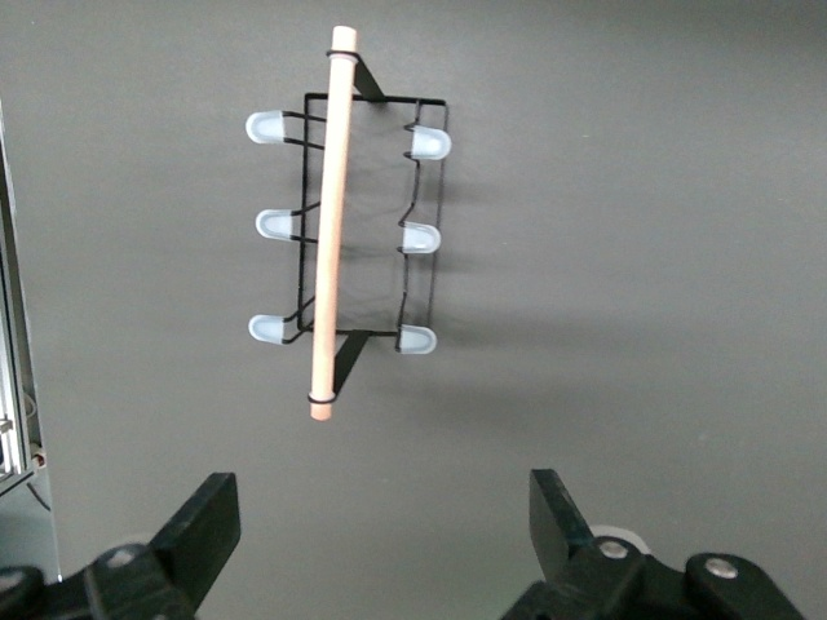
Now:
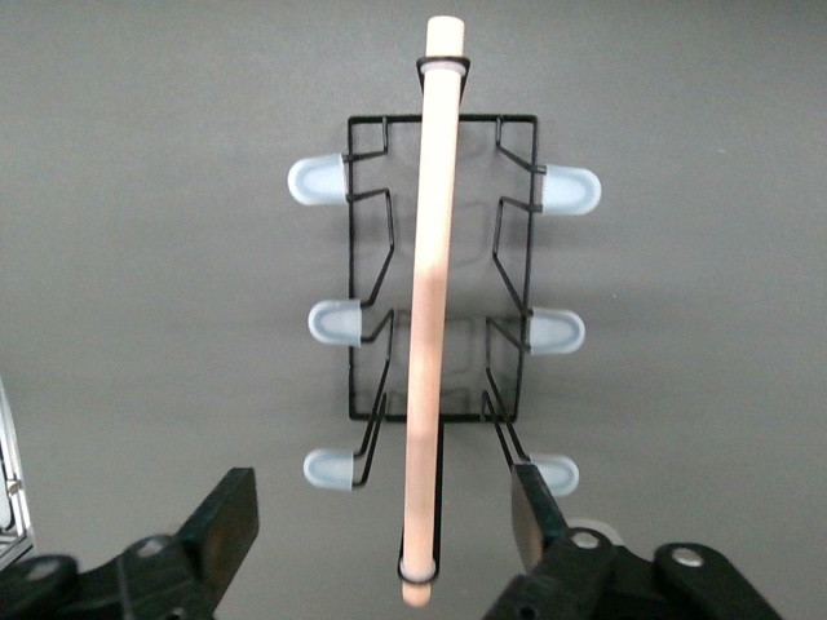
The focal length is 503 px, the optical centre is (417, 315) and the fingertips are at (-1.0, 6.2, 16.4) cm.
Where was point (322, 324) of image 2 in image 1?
[266, 226]
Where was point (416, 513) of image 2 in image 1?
[321, 352]
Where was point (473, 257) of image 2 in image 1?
[398, 207]
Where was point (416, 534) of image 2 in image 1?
[320, 368]
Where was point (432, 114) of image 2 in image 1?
[333, 90]
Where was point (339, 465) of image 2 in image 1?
[273, 326]
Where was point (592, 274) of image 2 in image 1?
[487, 225]
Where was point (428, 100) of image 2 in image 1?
[332, 80]
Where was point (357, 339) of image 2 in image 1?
[288, 237]
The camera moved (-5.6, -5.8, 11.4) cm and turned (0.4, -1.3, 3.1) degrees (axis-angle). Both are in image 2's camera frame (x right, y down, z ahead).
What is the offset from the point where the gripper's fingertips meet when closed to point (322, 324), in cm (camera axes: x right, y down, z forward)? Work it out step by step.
In image 1: (266, 226)
Lens distortion: small
With the camera's turn undone = (266, 226) rotated by (-0.4, 1.3, -3.1) degrees = (274, 238)
Parallax in y = 238 - 324 = -86 px
Pixels from centre = 238 - 315 = -77 px
Depth = (focal length · move down - pixels from centre · move ahead) / parallax = (503 · (-5.8) - (-77) · 11.4) / (-86) = (-2917.4 - (-877.8)) / (-86) = -2039.6 / (-86) = 23.7 cm
Right of the camera = (x - centre x) · depth / focal length = (322 - 417) · 23.7 / 503 = -4.5 cm
Down from the camera = (y - centre y) · depth / focal length = (324 - 315) · 23.7 / 503 = 0.4 cm
Offset = (right, down, depth) - fingertips = (-4.5, 0.4, 23.7) - (-1.0, 6.2, 16.4) = (-3.5, -5.8, 7.3) cm
Is that point where the fingertips would close? no
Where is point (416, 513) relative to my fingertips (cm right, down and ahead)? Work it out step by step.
In image 1: (321, 352)
Lens distortion: small
With the camera's turn undone = (321, 352) rotated by (-0.4, 1.3, -3.1) degrees = (335, 360)
Parallax in y = 360 - 513 = -153 px
Pixels from centre = 360 - 315 = 45 px
Depth = (focal length · move down - pixels from centre · move ahead) / parallax = (503 · (-5.8) - 45 · 11.4) / (-153) = (-2917.4 - 513) / (-153) = -3430.4 / (-153) = 22.4 cm
Right of the camera = (x - centre x) · depth / focal length = (416 - 417) · 22.4 / 503 = 0.0 cm
Down from the camera = (y - centre y) · depth / focal length = (513 - 315) · 22.4 / 503 = 8.8 cm
Offset = (right, down, depth) - fingertips = (0.0, 8.8, 22.4) - (-1.0, 6.2, 16.4) = (1.0, 2.6, 6.0) cm
Is that point where the fingertips would close? no
